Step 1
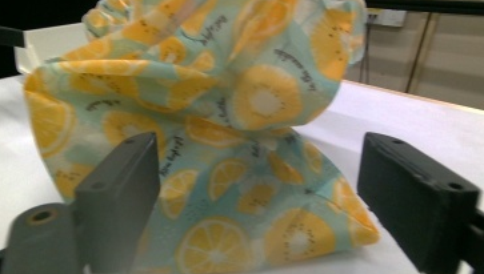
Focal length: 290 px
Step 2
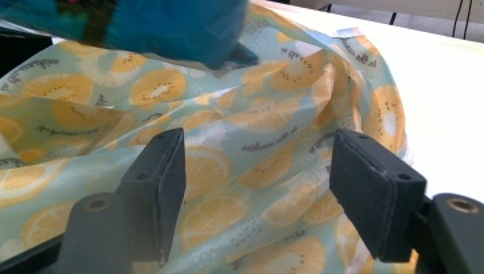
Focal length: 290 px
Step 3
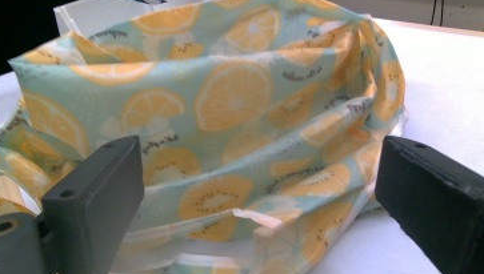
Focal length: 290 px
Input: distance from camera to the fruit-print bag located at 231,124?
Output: Around 18 cm
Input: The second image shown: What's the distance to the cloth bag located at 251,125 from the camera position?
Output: Around 16 cm
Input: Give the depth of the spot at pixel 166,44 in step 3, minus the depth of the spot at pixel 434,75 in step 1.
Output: -115 cm
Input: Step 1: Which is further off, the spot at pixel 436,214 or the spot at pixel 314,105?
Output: The spot at pixel 314,105
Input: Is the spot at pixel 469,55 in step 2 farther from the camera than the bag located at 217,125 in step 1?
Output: Yes
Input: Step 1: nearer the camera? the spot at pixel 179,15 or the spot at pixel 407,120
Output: The spot at pixel 179,15
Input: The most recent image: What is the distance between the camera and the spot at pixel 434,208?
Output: Around 7 cm
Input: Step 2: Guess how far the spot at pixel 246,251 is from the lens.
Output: Around 15 cm
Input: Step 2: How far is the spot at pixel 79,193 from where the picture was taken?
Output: Around 9 cm
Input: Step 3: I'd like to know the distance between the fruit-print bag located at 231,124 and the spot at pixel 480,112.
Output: Around 24 cm
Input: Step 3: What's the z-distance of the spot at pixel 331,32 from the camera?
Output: Around 22 cm
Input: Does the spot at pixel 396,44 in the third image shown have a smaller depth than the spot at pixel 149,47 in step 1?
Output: No
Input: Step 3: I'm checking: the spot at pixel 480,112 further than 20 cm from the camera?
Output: Yes
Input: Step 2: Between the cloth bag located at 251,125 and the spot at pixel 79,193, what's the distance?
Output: Around 9 cm
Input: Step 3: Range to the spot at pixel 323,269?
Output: Around 18 cm
